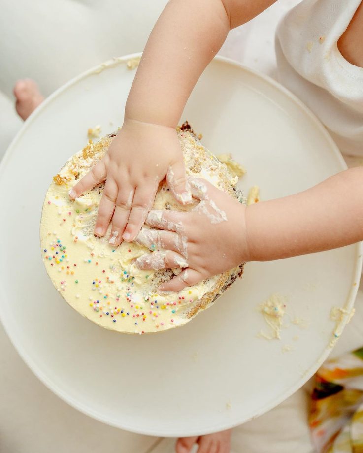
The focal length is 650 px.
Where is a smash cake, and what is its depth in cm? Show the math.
Location: (115, 267)
Opposite edges: (111, 134), (132, 332)
Size in the image = √((132 − 111)² + (332 − 134)²) = 199 px
True size ≈ 14.5 cm
Distance from the camera = focal length × true size / size in the image = 650 × 14.5 / 199 = 47.4 cm
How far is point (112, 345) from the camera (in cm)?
53.5
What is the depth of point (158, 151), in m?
0.47
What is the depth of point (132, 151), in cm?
47.7
